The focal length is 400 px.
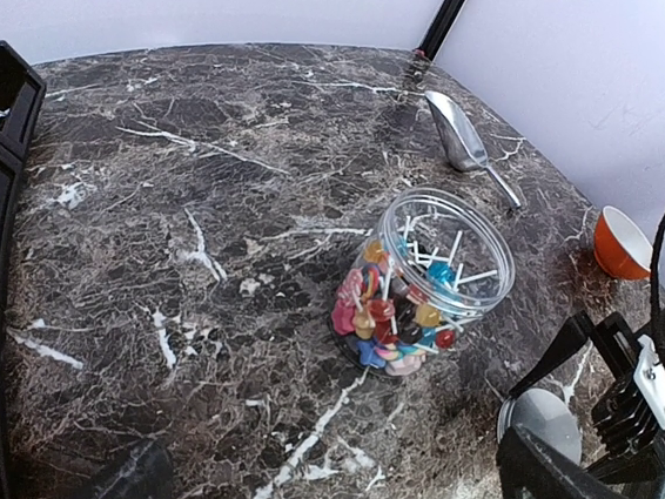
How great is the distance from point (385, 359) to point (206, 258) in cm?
14.0

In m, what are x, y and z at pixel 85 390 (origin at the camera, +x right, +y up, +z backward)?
(-0.138, -0.079, -0.187)

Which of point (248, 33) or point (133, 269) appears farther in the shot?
point (248, 33)

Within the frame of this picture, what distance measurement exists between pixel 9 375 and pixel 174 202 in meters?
0.177

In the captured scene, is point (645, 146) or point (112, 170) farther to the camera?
point (645, 146)

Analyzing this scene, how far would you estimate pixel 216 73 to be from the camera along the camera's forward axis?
0.443m

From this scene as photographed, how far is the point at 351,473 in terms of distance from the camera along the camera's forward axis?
21.2cm

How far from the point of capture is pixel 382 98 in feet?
1.783

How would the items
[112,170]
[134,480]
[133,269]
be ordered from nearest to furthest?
[134,480], [133,269], [112,170]

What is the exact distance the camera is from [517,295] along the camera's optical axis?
0.367m

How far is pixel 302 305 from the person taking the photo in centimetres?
27.8

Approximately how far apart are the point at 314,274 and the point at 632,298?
46.8 cm

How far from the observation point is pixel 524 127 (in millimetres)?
729

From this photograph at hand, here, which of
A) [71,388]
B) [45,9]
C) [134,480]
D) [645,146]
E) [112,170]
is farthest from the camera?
[645,146]

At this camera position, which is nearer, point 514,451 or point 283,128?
point 514,451

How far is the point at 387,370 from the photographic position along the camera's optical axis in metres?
0.256

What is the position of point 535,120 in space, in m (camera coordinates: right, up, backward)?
(0.404, 0.256, -0.707)

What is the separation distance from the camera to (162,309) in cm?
23.8

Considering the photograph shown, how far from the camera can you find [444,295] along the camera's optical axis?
8.24 inches

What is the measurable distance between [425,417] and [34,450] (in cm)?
24.1

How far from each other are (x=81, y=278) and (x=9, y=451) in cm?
12.0

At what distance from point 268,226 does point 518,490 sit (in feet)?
0.871

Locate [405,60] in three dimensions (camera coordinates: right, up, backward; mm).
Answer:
(140, 359, -703)
